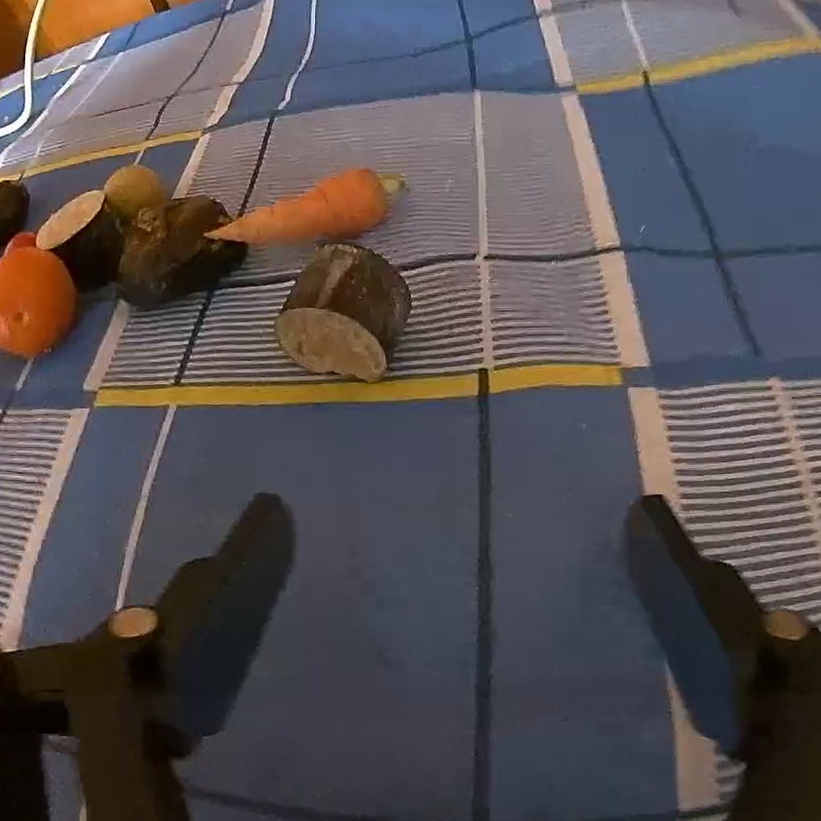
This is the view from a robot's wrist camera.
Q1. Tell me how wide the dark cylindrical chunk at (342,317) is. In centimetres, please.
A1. That'd be about 3.1 cm.

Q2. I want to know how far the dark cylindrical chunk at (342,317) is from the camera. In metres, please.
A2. 0.147 m, roughly.

